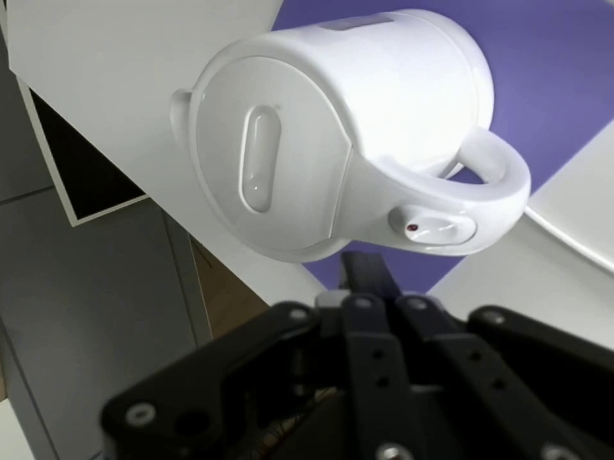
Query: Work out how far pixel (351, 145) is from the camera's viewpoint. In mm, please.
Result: 217 millimeters.
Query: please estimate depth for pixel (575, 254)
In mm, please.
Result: 354 millimeters.
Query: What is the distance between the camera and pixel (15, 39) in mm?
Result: 675 millimeters.
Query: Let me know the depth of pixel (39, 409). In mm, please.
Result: 1373 millimeters.
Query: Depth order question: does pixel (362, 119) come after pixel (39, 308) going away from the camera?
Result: No.
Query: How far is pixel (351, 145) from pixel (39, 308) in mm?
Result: 1381 millimeters.
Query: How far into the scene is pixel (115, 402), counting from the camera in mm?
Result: 86 millimeters.
